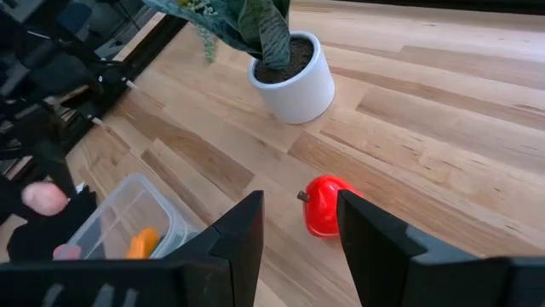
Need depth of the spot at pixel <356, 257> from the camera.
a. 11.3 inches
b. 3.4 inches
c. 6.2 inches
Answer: b
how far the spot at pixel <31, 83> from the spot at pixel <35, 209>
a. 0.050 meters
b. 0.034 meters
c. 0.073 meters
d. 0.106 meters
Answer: d
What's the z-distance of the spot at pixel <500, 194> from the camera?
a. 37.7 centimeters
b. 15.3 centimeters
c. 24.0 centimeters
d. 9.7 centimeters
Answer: c
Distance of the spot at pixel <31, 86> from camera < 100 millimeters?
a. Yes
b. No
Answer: b
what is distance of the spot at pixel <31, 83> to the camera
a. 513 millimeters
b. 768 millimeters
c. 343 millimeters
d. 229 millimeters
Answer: d
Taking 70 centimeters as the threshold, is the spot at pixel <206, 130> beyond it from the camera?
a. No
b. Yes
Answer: a
